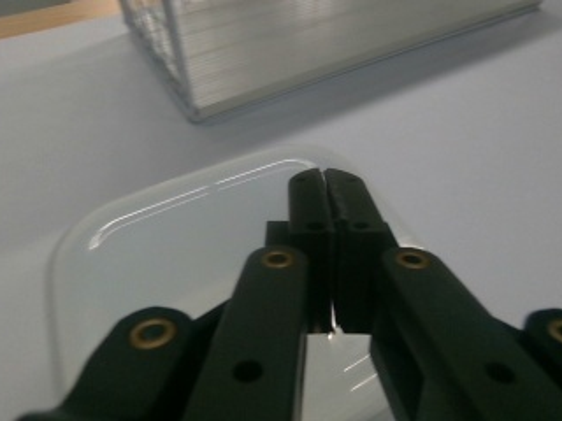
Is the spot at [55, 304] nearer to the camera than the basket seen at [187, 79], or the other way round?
spot at [55, 304]
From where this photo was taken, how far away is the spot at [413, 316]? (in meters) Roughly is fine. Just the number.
0.06
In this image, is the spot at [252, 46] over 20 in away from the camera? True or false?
False.
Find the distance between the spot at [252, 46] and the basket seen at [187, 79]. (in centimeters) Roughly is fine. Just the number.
9
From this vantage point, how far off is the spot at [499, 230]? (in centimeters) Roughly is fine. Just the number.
22
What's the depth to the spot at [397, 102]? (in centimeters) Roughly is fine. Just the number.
30
